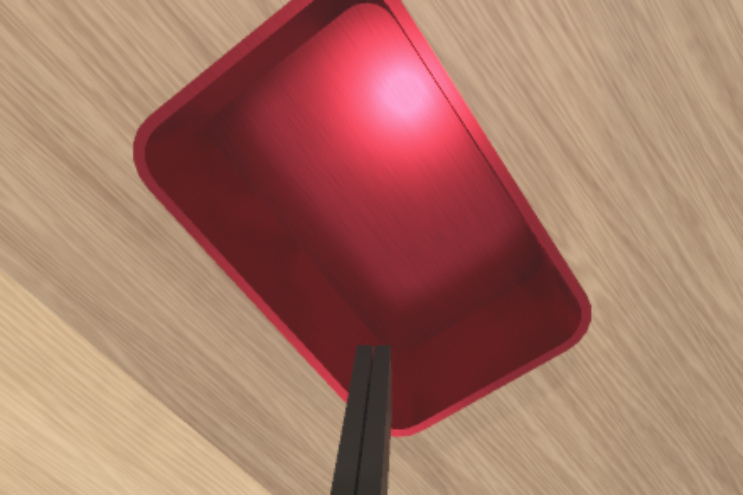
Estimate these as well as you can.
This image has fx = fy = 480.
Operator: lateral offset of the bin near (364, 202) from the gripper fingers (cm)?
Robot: It comes to 1.8 cm to the left.
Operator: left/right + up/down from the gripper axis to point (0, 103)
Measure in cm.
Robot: Shift 22.2 cm to the left and 5.6 cm up.
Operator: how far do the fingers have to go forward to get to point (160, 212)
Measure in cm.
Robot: 17.6 cm ahead.
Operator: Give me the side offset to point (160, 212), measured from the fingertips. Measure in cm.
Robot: Approximately 14.4 cm to the left.
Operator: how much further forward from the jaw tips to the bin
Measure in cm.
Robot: 17.3 cm more.
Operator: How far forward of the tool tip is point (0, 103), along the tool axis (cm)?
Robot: 17.7 cm more.
